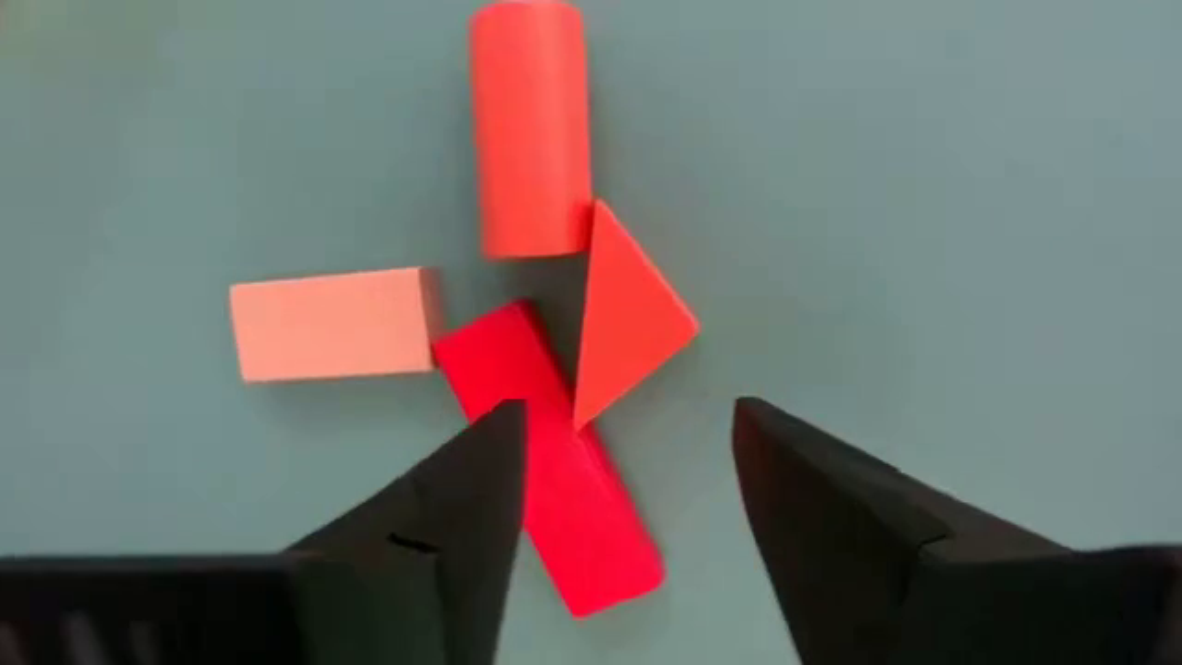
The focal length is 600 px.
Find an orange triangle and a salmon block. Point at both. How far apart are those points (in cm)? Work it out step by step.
Orange triangle: pixel (619, 316), depth ≈ 15.3 cm
Salmon block: pixel (333, 324), depth ≈ 17.9 cm
Difference across the image ≈ 8.4 cm
Depth difference = 17.9 − 15.3 = 2.6 cm
Distance = √(difference across the image² + depth difference²) = √(8.4² + 2.6²) = 8.8 cm
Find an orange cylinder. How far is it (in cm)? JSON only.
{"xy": [530, 126], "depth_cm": 15.2}
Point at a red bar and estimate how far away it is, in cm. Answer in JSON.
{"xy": [545, 460], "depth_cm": 17.3}
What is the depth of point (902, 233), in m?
0.164
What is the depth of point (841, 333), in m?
0.170
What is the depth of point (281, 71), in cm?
18.8
